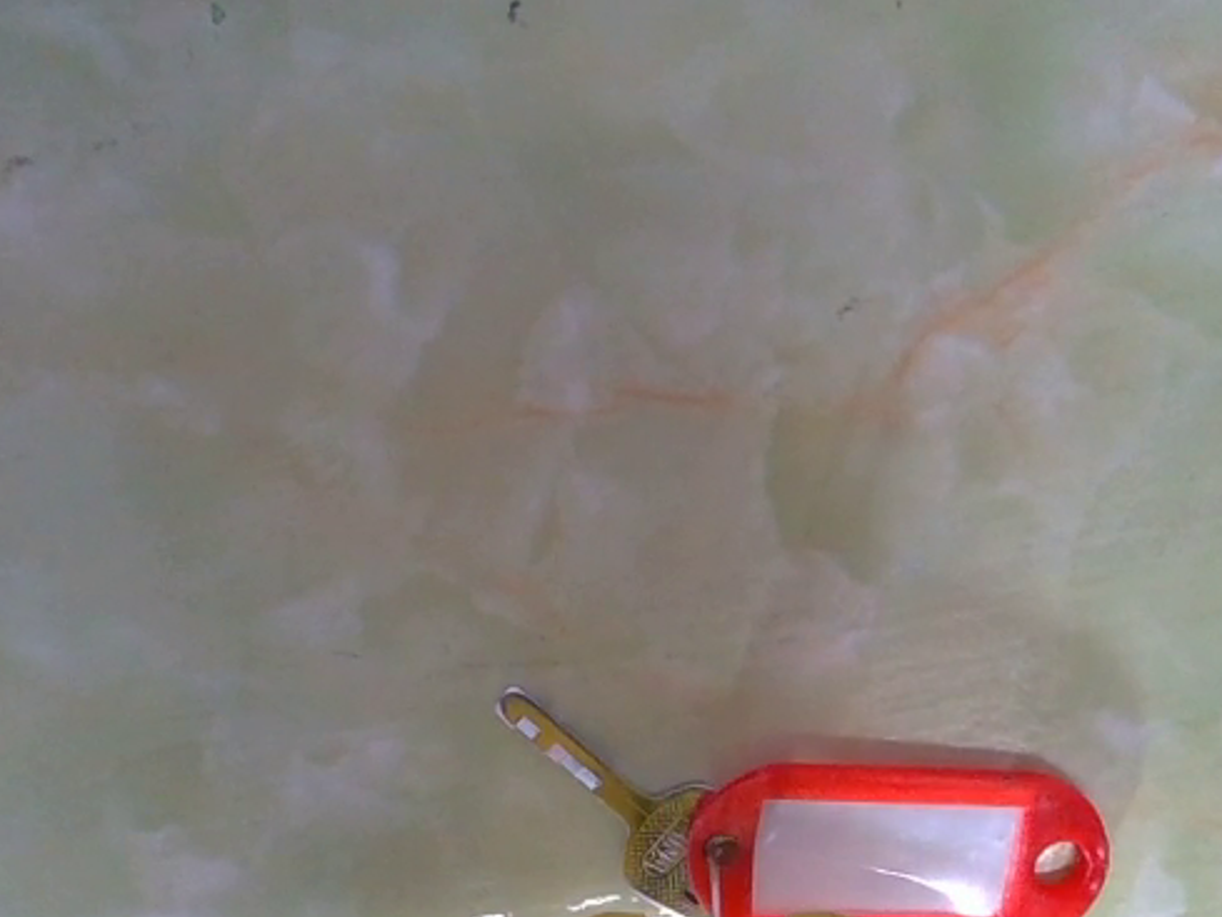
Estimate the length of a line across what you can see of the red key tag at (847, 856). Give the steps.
Real span ≈ 4.9 cm
Edge pixels: (688, 854), (1108, 860)
Span in the image = √((1108 − 688)² + (860 − 854)²) = 420 px
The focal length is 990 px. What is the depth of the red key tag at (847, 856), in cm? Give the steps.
Depth = focal length × real span ÷ span in the image = 990 × 4.9 ÷ 420 = 11.6 cm
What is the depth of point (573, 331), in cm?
10.1
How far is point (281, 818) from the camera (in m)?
0.110
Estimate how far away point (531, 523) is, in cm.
10.5
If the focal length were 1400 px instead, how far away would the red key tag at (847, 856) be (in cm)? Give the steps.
Depth = focal length × real span ÷ span in the image = 1400 × 4.9 ÷ 420 = 16.3 cm
